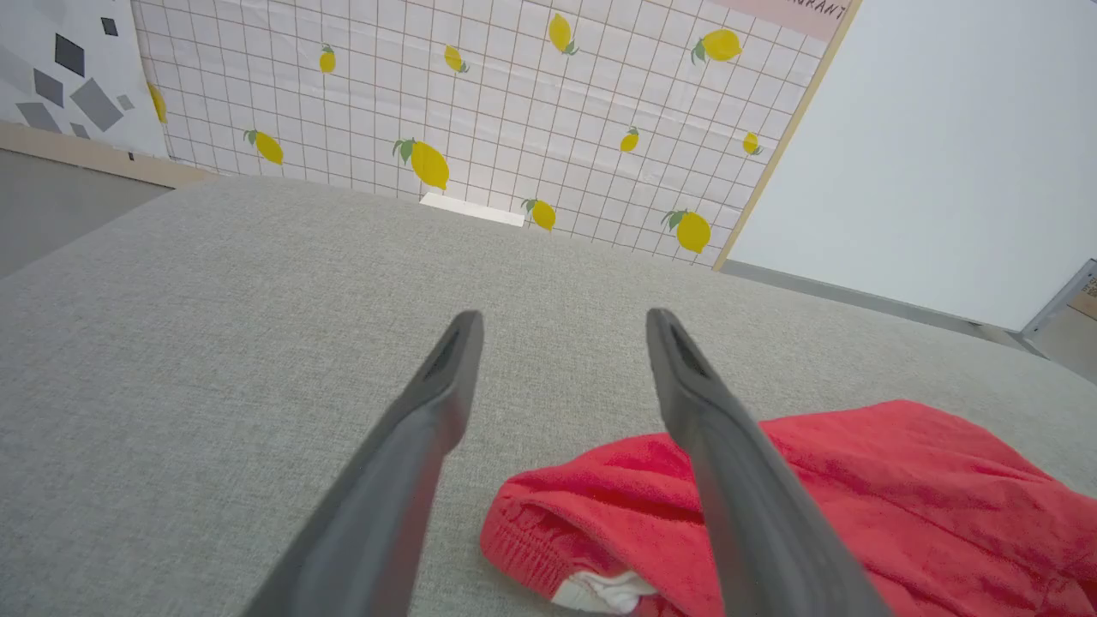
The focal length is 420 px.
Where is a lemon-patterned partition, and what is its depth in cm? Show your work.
Pixel: (513, 103)
Edge pixels: (164, 133), (785, 133)
Apparent size = 785 - 164 = 621 px
Physical size ~ 130.1 cm
Distance from the camera = focal length * physical size / apparent size = 420 * 130.1 / 621 = 88.0 cm
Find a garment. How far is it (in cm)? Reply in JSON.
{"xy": [900, 480], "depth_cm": 20.9}
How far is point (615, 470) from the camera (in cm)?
19.0
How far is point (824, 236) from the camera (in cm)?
111.0
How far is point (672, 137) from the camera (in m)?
0.833
